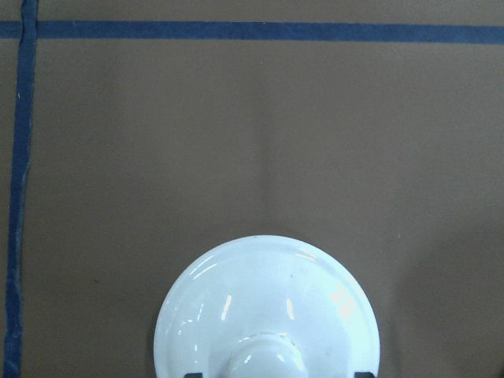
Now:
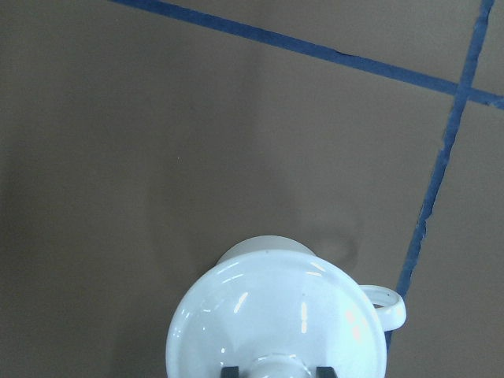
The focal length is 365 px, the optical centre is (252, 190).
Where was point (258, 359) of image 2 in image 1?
moved
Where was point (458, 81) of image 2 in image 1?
out of view
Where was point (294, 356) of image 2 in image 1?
moved
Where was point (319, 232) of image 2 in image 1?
out of view
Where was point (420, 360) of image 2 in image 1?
out of view
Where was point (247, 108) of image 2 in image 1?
[485, 138]
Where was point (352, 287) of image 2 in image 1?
moved
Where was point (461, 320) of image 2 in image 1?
out of view
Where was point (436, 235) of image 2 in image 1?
out of view
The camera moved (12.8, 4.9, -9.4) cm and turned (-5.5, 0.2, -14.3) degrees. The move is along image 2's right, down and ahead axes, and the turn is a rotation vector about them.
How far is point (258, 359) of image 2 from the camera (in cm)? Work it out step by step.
Match in image 1: it moved, so can't triangulate
Estimated depth ≈ 16.8 cm
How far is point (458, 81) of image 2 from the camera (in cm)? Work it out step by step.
Match in image 1: out of view, so can't triangulate
Estimated depth ≈ 27.6 cm
